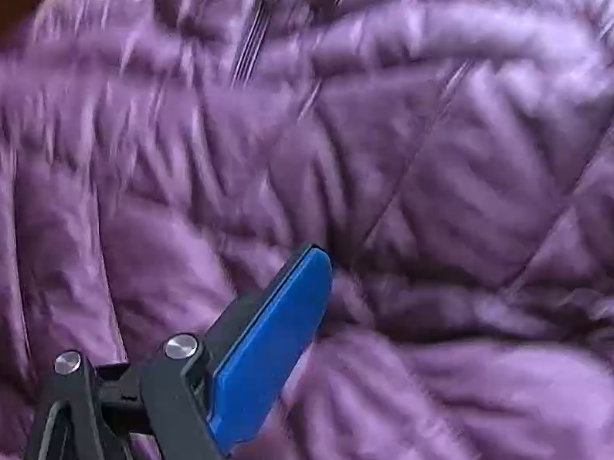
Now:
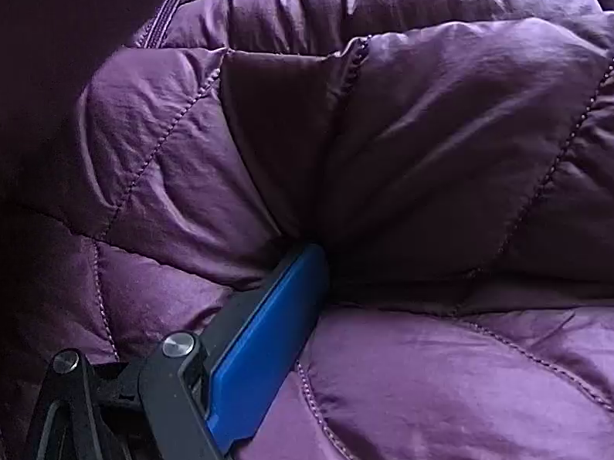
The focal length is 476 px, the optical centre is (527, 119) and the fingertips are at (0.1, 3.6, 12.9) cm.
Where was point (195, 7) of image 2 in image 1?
[281, 44]
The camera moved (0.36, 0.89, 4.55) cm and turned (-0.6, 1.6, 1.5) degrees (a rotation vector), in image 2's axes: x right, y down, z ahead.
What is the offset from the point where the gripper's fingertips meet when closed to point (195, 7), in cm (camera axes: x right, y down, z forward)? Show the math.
Same point in image 1: (281, 44)
Lens distortion: too large to triangulate
Depth ≈ 13.7 cm
Right of the camera ≈ -12.0 cm
Down from the camera ≈ -4.0 cm
From the fingertips = (right, down, depth) - fingertips = (-12.0, -4.0, 13.7) - (0.1, 3.6, 12.9) = (-12.1, -7.6, 0.8) cm
Between the fingers? no
